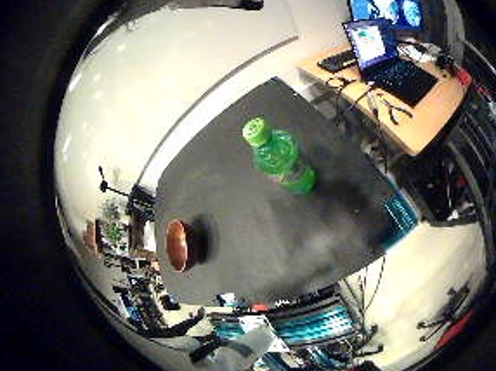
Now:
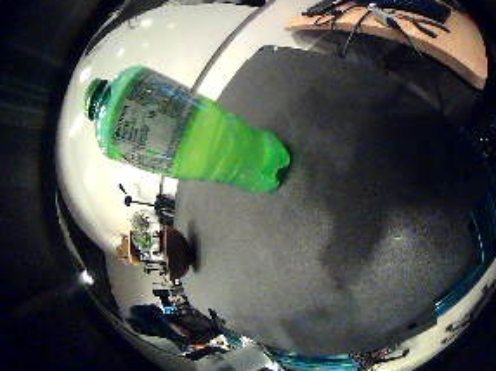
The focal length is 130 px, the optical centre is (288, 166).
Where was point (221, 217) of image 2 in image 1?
[253, 210]
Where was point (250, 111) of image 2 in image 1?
hidden
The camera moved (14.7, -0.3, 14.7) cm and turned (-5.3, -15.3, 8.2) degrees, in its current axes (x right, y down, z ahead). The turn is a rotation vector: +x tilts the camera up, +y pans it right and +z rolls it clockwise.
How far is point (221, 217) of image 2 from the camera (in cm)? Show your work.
Match in image 1: (253, 210)
Lens distortion: too large to triangulate
Depth ~ 22.6 cm
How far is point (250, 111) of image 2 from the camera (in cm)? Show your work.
Match in image 1: hidden, so can't triangulate
Depth ~ 26.2 cm
